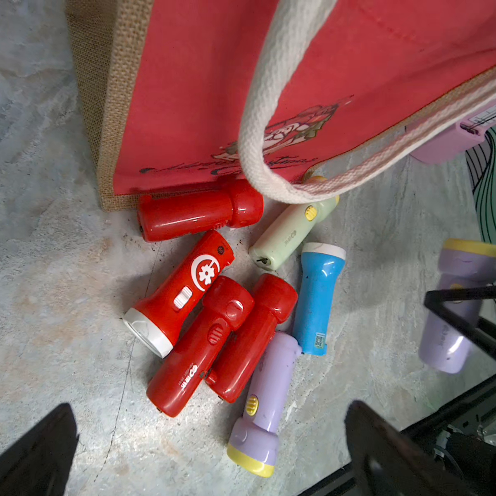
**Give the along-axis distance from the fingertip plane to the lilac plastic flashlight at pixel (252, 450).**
8.5 centimetres forward.

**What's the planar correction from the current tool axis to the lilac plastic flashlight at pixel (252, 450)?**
Shift 3.8 centimetres right and 17.1 centimetres down.

